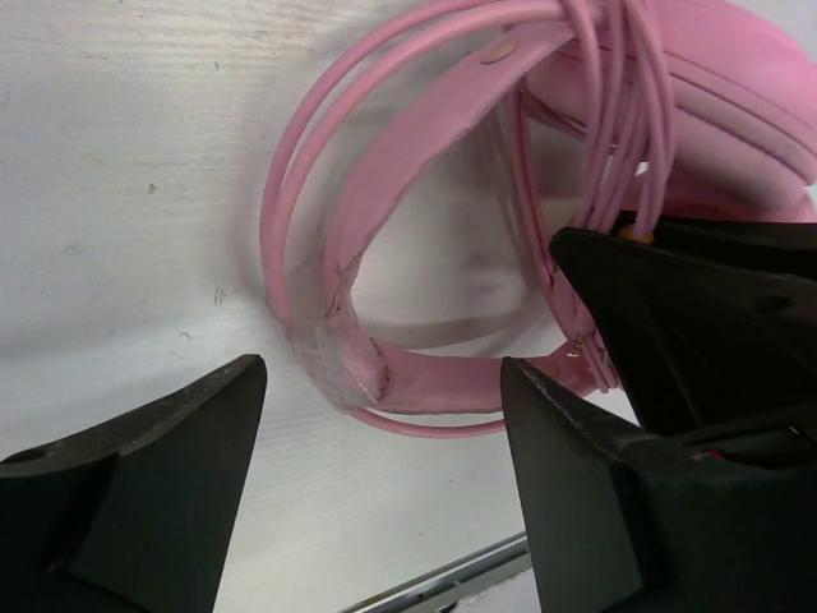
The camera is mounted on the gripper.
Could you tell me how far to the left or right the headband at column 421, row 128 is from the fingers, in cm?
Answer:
right 1.1
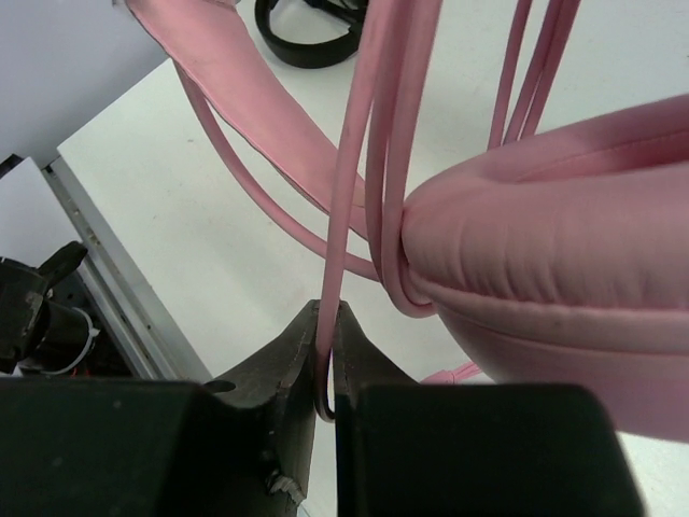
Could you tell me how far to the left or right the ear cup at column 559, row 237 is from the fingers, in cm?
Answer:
right 4.4
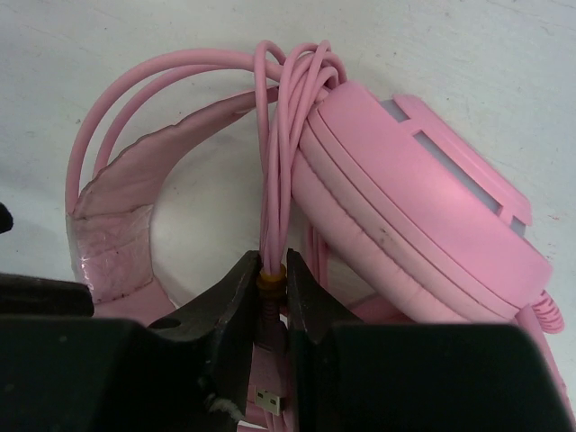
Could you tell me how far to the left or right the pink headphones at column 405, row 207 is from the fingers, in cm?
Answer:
right 4.0
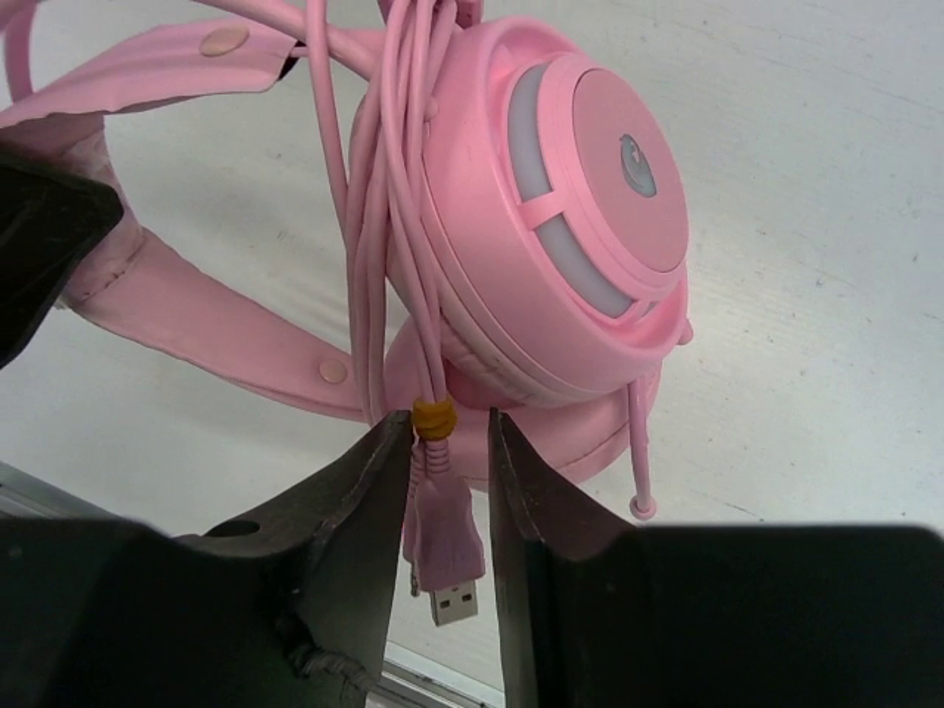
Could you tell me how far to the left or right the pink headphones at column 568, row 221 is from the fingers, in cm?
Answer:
right 2.8
